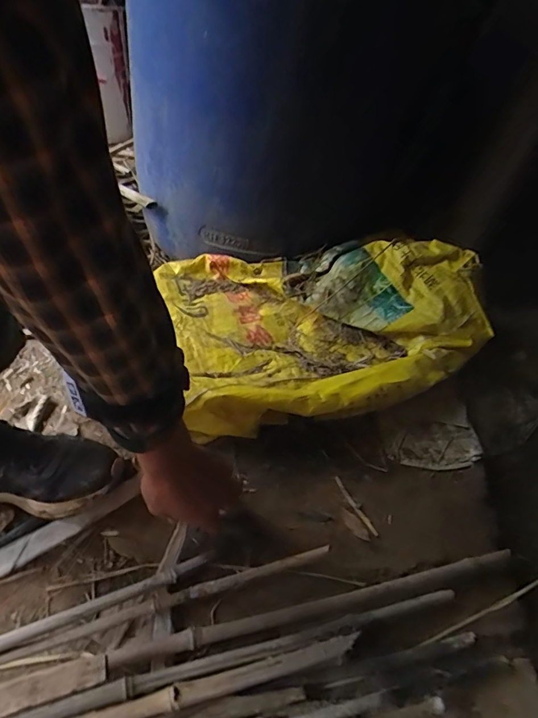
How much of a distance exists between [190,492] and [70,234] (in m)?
0.295

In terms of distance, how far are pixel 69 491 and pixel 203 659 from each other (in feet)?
0.757

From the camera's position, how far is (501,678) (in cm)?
46.2

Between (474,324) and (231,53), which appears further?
(474,324)

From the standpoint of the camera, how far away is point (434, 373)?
0.652 metres

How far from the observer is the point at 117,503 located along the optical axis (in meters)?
0.532

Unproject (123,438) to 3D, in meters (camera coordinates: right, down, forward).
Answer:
(-0.123, 0.068, 0.365)

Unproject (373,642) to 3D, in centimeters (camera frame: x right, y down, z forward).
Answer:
(11.0, 29.8, 45.5)

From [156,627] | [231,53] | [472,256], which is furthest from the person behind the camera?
[472,256]

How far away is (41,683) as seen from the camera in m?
0.350

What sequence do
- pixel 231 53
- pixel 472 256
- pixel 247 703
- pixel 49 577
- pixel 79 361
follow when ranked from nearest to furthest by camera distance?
pixel 79 361
pixel 247 703
pixel 49 577
pixel 231 53
pixel 472 256

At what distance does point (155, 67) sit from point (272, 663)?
0.760 metres

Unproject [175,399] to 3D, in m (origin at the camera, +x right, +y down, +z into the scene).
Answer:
(-0.081, 0.035, 0.373)

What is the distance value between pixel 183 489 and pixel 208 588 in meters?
0.116

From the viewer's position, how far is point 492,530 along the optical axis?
0.554 meters

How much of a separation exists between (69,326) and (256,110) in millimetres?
492

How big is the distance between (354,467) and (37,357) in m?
0.524

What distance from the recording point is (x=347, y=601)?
0.468 m

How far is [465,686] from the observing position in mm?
452

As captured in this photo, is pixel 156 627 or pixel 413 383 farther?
pixel 413 383

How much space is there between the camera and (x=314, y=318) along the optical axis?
0.717 metres

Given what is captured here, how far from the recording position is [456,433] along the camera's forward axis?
65.1 cm

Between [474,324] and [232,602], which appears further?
[474,324]
